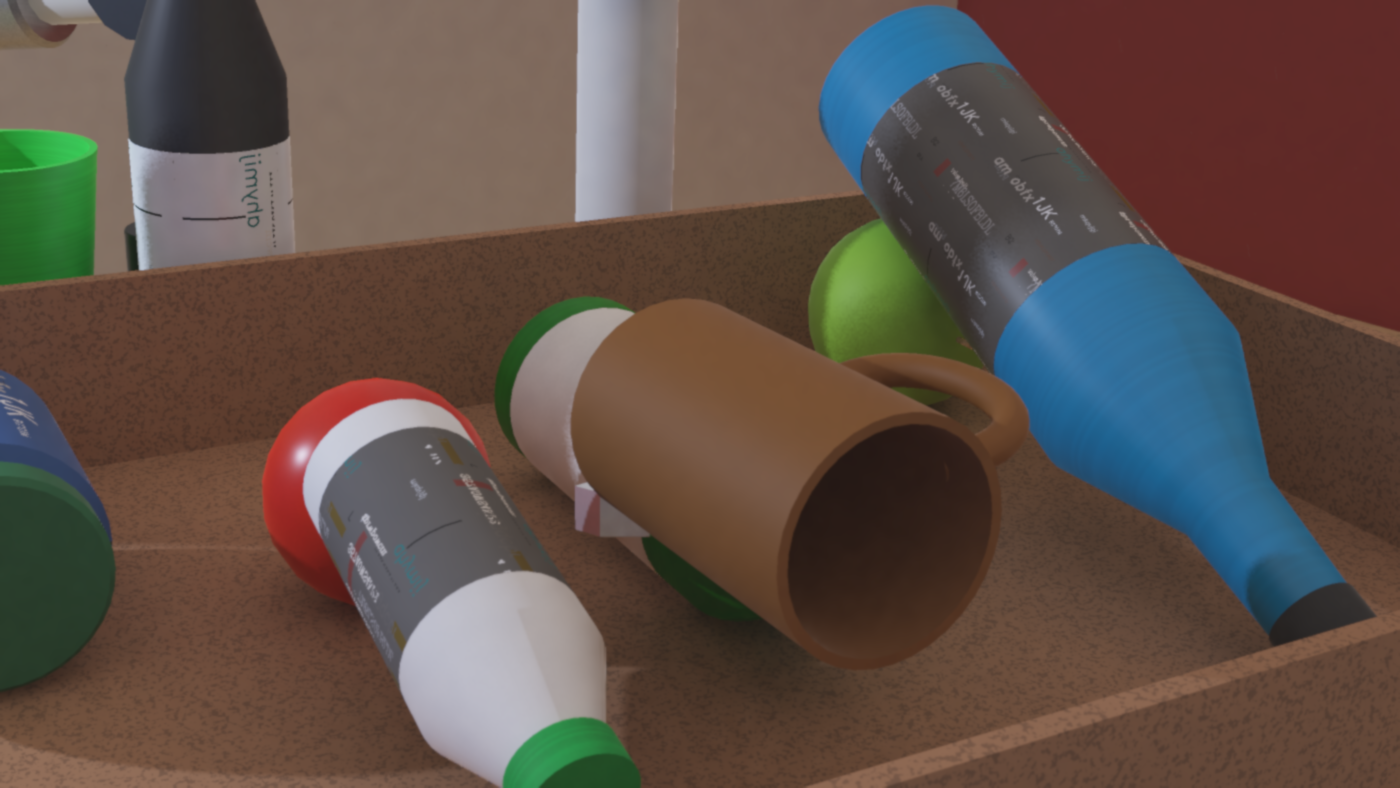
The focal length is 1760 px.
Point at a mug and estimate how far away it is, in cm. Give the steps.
Pixel: (756, 445)
Endpoints: (747, 606), (818, 353)
Apparent span = sqrt((818 - 747)**2 + (606 - 353)**2) = 263 px
Physical span ~ 6.8 cm
Distance from the camera = focal length * physical span / apparent span = 1760 * 6.8 / 263 = 45.5 cm
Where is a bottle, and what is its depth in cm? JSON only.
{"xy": [1074, 303], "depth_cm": 58.6}
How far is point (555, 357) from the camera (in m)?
0.619
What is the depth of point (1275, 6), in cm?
378.4
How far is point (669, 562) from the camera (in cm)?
54.3
